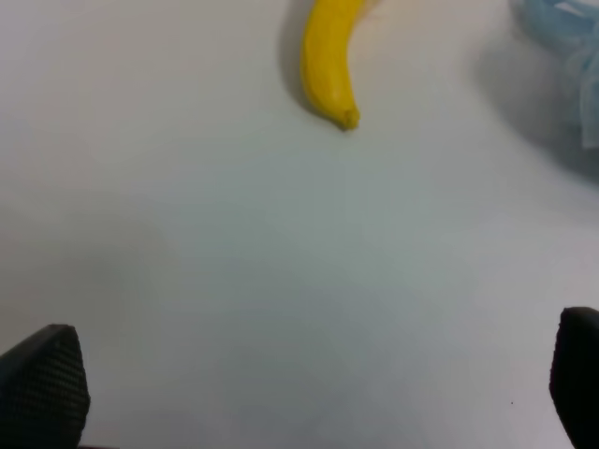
A string stretched from the point at (x=314, y=312) to the point at (x=15, y=365) would measure 259 millimetres.
In the comparison between the point at (x=15, y=365) and the point at (x=286, y=121), the closer to the camera is the point at (x=15, y=365).
The camera depth at the point at (x=219, y=242) is 357 millimetres.
Judging by eye, the point at (x=459, y=307) is 354 millimetres from the camera.
